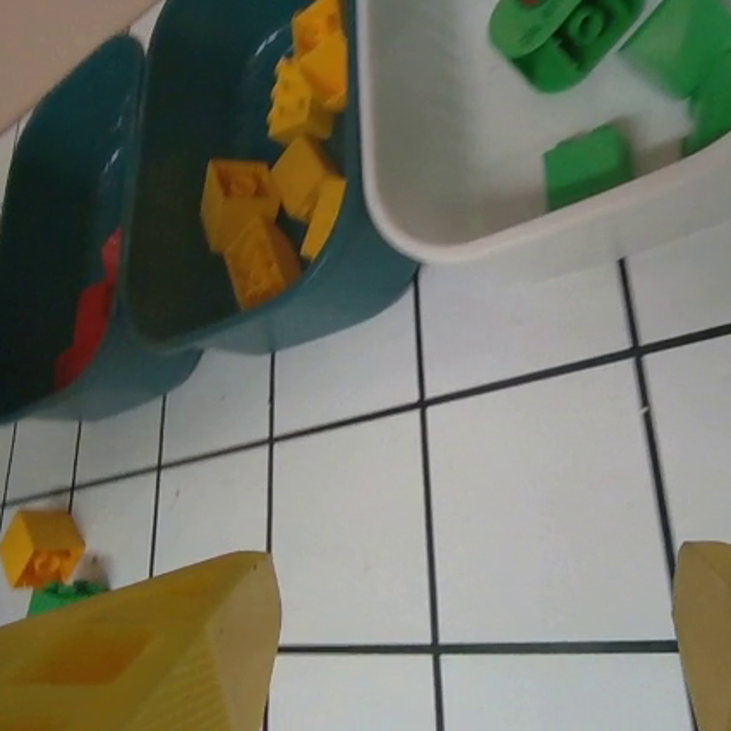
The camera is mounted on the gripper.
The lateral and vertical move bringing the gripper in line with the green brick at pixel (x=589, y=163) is two inches to the right and one inch up.
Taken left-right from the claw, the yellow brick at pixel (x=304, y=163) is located three inches to the left.
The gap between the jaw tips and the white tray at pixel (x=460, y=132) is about ten inches.
